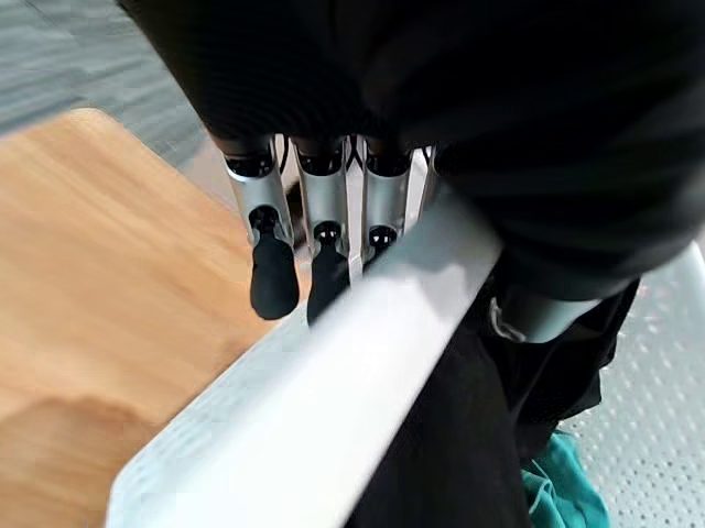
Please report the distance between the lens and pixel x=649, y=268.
66 mm
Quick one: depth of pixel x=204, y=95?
70 mm
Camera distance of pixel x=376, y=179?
118 mm
